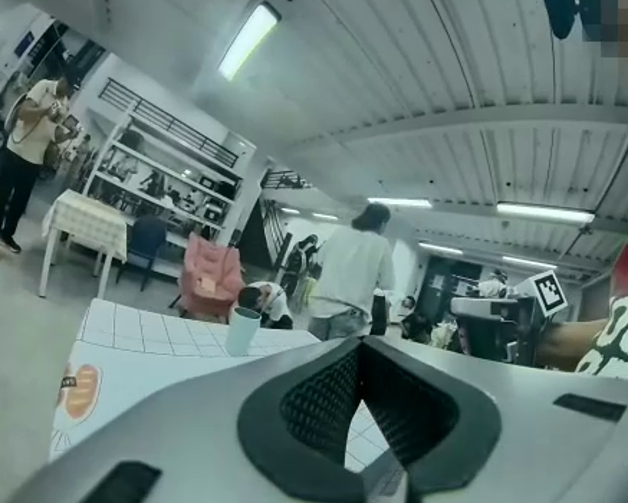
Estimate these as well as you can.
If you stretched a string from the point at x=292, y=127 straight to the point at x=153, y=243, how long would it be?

2.61 m

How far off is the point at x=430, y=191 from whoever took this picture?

3.33 m

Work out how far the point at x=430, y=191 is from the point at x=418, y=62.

2.42 m

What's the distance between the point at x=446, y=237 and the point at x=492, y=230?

1.38 m

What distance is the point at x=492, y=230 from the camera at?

3.61 m

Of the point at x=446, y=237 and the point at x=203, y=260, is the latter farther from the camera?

no

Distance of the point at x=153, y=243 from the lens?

2.48 m

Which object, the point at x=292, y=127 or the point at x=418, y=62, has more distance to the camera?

the point at x=292, y=127

